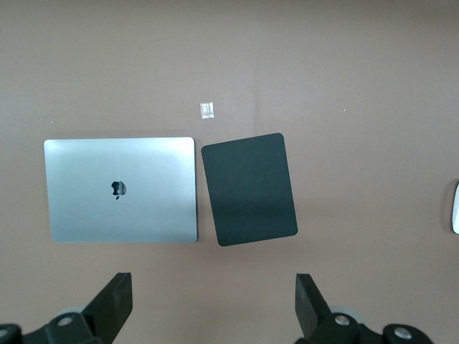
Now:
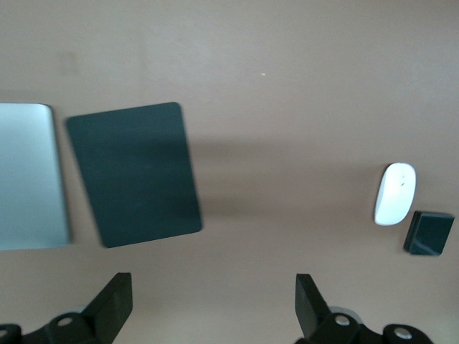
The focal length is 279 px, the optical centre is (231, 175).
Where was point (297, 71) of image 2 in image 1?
[371, 106]
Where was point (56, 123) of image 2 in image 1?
[196, 150]
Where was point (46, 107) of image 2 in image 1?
[191, 139]
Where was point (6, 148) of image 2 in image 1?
[164, 168]
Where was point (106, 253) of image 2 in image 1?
[222, 251]
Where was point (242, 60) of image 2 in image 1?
[328, 100]
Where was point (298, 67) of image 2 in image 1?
[372, 102]
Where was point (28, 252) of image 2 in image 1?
[166, 247]
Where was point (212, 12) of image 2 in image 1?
[306, 69]
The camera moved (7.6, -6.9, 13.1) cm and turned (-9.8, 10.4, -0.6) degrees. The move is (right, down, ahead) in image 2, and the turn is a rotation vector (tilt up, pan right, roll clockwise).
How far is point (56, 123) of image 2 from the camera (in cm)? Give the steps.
Same point in image 1: (196, 150)
Lens distortion: small
With the camera's turn undone = (196, 150) rotated by (9.8, -10.4, 0.6) degrees = (141, 98)
Shift in x = 141 - 56 = 85 px
Pixels from centre = 141 - 231 = -90 px
Depth = (focal length * move right - pixels from centre * move ahead) / shift = (279 * 7.6 - (-90) * 13.1) / 85 = (2120.4 - (-1179)) / 85 = 3299.4 / 85 = 38.8 cm
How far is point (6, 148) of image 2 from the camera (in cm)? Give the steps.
Same point in image 1: (164, 168)
Lens distortion: small
With the camera's turn undone = (164, 168) rotated by (9.8, -10.4, 0.6) degrees = (106, 116)
Shift in x = 106 - 6 = 100 px
Pixels from centre = 106 - 231 = -125 px
Depth = (focal length * move right - pixels from centre * move ahead) / shift = (279 * 7.6 - (-125) * 13.1) / 100 = (2120.4 - (-1637.5)) / 100 = 3757.9 / 100 = 37.6 cm
